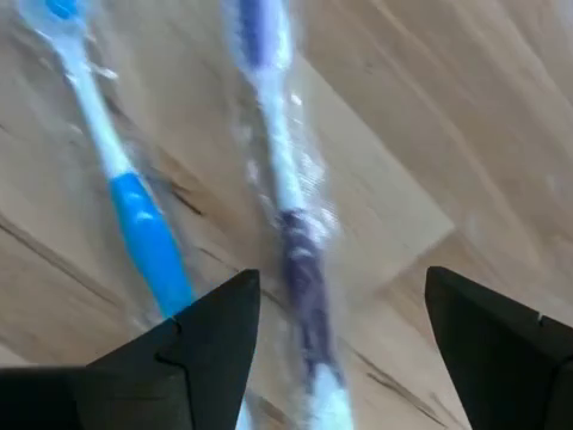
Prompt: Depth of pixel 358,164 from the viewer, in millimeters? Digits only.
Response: 102

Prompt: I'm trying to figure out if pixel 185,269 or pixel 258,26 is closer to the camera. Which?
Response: pixel 258,26

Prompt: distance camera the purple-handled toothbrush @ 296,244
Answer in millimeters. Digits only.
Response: 109

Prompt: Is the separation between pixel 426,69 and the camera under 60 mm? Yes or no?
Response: no

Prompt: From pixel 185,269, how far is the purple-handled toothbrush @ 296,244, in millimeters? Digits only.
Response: 33

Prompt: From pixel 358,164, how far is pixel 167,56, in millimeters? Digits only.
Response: 55

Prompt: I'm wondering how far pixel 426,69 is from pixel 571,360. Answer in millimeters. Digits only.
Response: 70

